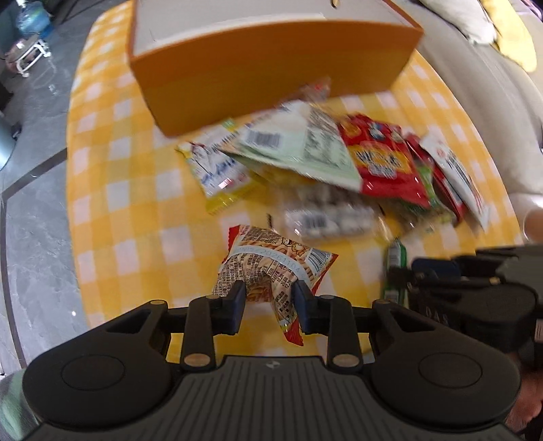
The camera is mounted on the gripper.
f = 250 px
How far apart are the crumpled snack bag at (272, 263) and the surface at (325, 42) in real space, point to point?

approx. 7.7 in

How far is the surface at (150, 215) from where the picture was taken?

approx. 8.8 in

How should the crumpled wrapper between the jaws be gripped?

Gently, pinching its crumpled edges.

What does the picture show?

A black two-jawed gripper reaches toward a crumpled wrapper on a yellow checked cloth, with more wrappers and an open brown-orange box beyond it.

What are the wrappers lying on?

A yellow-and-white checked cloth.

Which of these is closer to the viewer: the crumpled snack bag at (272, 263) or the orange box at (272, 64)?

the crumpled snack bag

